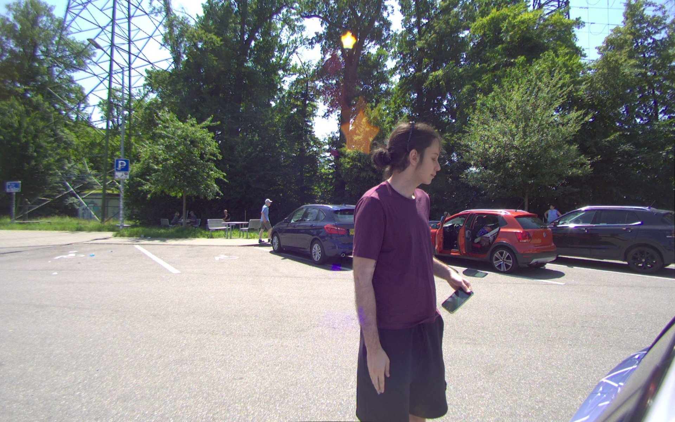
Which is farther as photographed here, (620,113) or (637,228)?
(620,113)

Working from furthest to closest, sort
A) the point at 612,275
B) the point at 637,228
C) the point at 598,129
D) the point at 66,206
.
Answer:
1. the point at 66,206
2. the point at 598,129
3. the point at 637,228
4. the point at 612,275

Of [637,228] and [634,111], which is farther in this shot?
[634,111]

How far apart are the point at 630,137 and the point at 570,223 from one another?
1606 centimetres

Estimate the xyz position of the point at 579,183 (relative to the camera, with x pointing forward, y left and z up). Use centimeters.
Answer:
(1981, -1399, 131)

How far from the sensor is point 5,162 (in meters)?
26.2

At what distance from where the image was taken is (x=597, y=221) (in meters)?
9.14

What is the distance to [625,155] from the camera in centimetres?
1896

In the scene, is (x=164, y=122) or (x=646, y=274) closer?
(x=646, y=274)

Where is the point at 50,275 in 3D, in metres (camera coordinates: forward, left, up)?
(7.49, 6.07, -1.42)

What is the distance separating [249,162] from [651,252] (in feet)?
76.3

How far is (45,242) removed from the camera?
550 inches

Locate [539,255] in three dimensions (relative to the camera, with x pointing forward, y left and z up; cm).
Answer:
(783, -462, -105)

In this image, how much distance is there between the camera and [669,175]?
20384mm

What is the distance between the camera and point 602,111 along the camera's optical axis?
20853mm

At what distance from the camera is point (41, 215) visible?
141 feet

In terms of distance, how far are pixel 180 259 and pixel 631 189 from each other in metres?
24.1

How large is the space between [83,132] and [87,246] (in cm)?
5150

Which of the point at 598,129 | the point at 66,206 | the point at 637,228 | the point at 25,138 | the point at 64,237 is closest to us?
the point at 637,228

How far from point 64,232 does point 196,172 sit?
7.37 m

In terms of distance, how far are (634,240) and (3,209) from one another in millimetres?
55121

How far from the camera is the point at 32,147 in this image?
27085mm

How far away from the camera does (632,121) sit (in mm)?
21336
